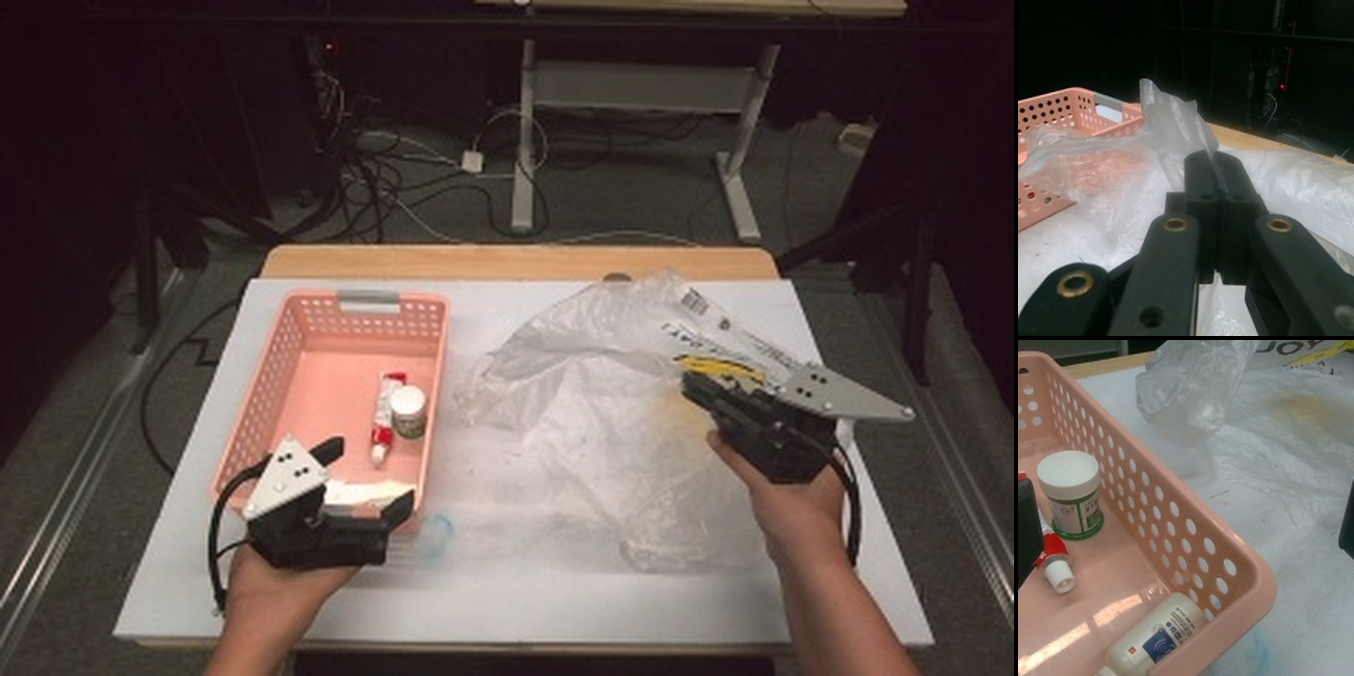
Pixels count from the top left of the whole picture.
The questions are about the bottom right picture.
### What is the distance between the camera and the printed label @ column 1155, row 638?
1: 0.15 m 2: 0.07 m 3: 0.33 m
1

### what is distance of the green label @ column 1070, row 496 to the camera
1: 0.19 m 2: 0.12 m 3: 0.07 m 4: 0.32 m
1

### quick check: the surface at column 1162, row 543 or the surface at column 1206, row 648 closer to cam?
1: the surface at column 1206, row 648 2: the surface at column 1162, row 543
1

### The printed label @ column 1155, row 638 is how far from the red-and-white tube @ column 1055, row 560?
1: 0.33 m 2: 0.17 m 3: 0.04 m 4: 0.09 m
4

